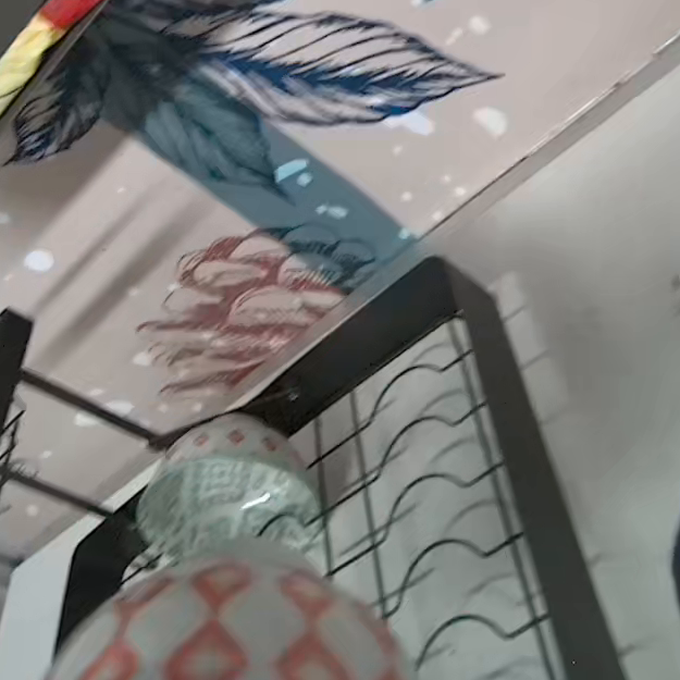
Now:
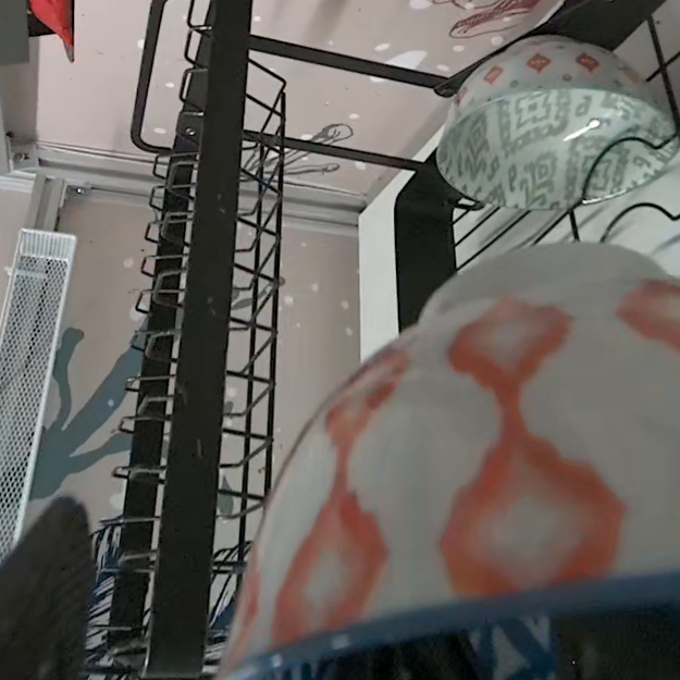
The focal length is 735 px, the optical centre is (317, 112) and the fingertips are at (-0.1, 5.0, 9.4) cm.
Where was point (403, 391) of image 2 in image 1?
[165, 593]
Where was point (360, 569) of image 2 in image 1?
[121, 675]
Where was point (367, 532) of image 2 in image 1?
[129, 659]
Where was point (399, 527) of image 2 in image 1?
[147, 657]
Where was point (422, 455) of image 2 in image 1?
[168, 625]
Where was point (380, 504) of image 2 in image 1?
[139, 646]
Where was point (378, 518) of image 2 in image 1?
[136, 653]
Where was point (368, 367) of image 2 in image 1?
[145, 581]
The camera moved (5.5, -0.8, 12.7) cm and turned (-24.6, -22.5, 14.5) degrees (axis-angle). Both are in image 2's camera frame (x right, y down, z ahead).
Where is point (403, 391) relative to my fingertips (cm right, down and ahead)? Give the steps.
Same point in image 1: (165, 593)
Lens distortion: small, but non-square pixels can throw off triangulation
Estimated depth ≈ 8.8 cm
Right of the camera ≈ 1.0 cm
Down from the camera ≈ 3.1 cm
From the fingertips = (right, down, depth) - fingertips = (1.0, 3.1, 8.8) - (-0.1, 5.0, 9.4) = (1.1, -1.9, -0.6) cm
If I closed now, would that point be between the fingertips? no
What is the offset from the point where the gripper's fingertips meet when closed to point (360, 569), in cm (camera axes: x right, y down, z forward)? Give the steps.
Same point in image 1: (121, 675)
Lens distortion: small, but non-square pixels can throw off triangulation
Estimated depth ≈ 7.5 cm
Right of the camera ≈ 0.4 cm
Down from the camera ≈ 4.4 cm
From the fingertips = (right, down, depth) - fingertips = (0.4, 4.4, 7.5) - (-0.1, 5.0, 9.4) = (0.5, -0.6, -1.9) cm
If I closed now, would that point be between the fingertips? maybe
